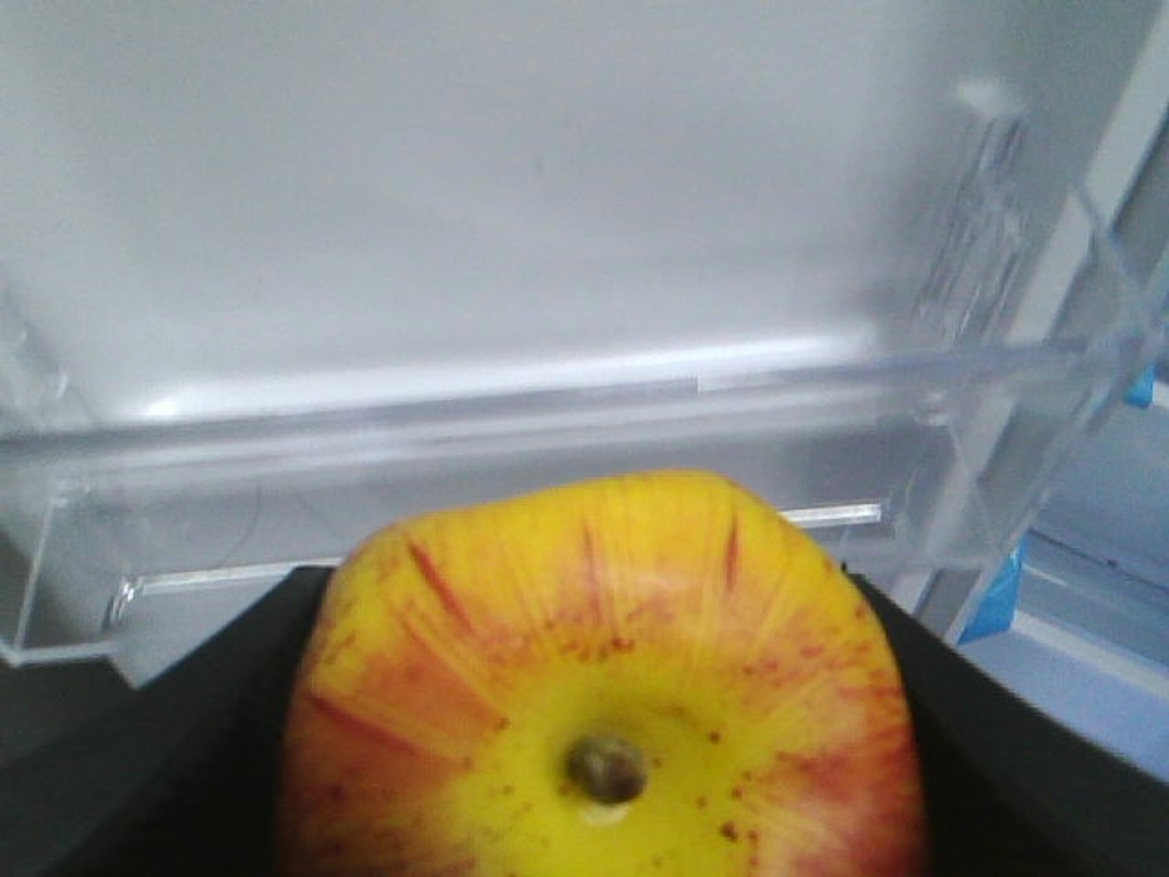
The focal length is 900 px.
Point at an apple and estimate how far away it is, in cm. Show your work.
Pixel: (610, 676)
Endpoints: (300, 674), (897, 674)
Apparent size = 897 − 300 = 597 px
Physical size ≈ 5.8 cm
Depth = focal length × physical size / apparent size = 900 × 5.8 / 597 = 8.7 cm
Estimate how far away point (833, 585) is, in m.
0.092
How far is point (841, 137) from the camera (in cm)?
26.4
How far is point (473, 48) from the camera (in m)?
0.233
